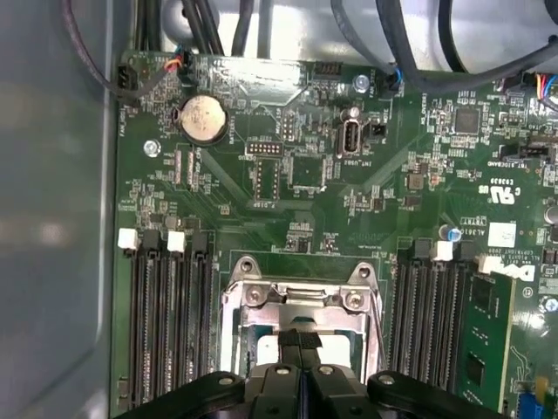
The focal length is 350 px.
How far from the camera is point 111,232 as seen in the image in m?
0.162

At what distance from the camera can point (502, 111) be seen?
165 mm

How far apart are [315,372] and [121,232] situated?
0.096 m

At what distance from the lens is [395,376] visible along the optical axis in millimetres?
109

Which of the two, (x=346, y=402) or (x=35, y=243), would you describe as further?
(x=35, y=243)

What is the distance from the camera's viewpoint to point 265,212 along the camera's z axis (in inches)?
6.49

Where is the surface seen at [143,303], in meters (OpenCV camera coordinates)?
(-0.064, 0.042, 0.163)

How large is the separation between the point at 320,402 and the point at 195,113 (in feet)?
0.409

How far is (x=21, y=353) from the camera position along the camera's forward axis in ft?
0.358

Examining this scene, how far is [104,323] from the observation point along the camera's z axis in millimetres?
161

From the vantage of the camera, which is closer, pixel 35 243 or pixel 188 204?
pixel 35 243

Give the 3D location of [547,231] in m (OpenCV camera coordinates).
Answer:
(0.133, 0.009, 0.169)

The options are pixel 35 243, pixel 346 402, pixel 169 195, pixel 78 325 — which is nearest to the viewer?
pixel 346 402

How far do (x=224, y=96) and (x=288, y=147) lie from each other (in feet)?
0.125

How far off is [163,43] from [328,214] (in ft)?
0.396

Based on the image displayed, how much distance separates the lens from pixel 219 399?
97mm

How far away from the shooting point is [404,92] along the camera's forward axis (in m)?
0.163

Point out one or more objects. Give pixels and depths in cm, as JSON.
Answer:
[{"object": "cpu", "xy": [262, 349], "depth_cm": 15.7}]
